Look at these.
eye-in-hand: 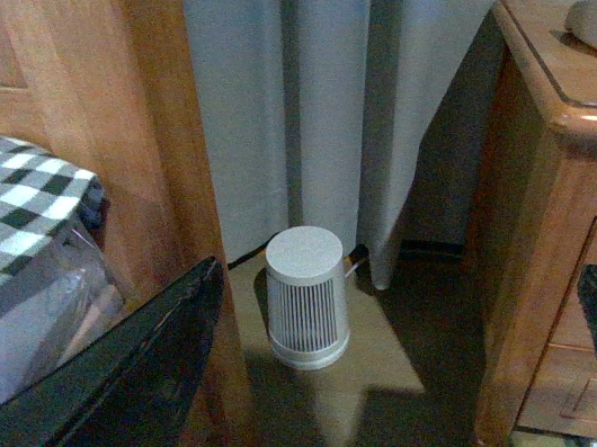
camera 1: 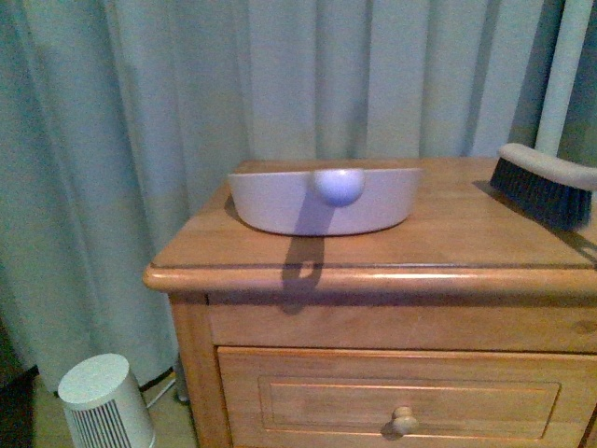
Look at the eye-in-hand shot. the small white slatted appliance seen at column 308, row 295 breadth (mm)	127
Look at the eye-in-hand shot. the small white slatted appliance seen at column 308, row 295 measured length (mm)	235
